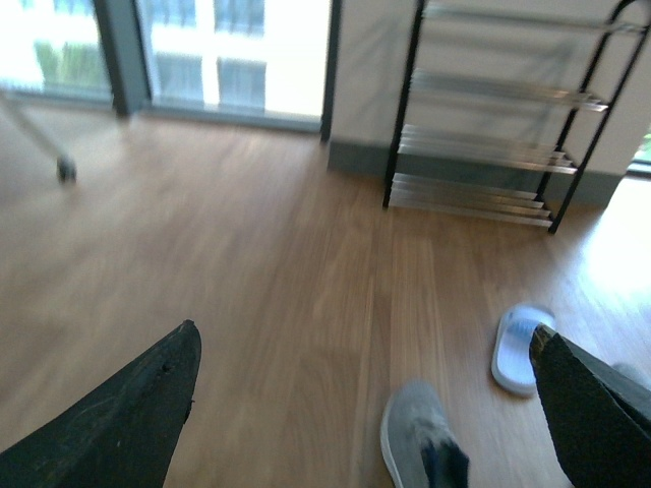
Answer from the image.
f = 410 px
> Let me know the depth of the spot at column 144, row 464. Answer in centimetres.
Approx. 7.6cm
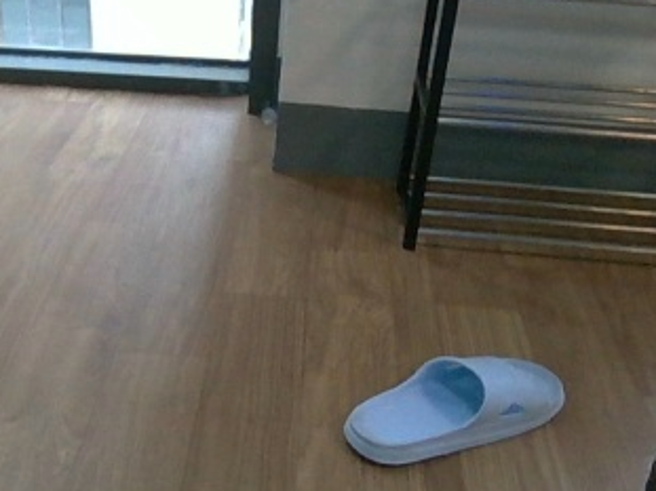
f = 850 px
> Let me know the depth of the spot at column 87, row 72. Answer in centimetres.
Approx. 176.0cm
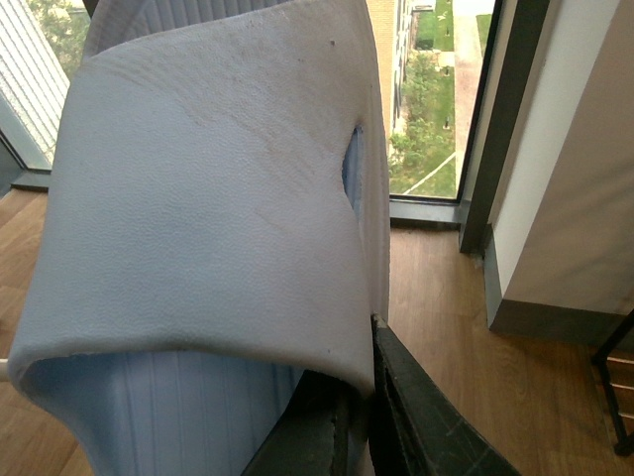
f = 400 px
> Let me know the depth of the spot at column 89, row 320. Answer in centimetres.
Approx. 6.3cm
